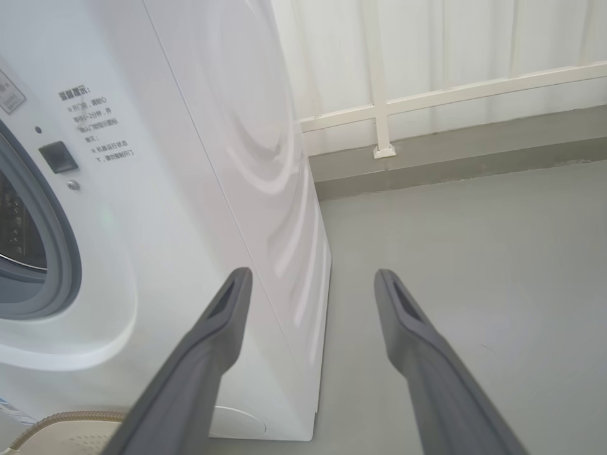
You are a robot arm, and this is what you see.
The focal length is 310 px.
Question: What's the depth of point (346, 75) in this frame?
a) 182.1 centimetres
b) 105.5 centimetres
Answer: b

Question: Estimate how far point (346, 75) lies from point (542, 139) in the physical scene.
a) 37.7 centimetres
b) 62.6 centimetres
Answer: b

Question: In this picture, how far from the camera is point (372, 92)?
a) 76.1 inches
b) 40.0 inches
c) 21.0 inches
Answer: b

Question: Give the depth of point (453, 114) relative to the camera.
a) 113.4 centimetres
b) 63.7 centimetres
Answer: a

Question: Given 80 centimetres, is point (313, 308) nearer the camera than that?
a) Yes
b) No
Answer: a

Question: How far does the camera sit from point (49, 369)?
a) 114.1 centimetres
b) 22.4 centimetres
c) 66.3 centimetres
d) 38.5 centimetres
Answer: d

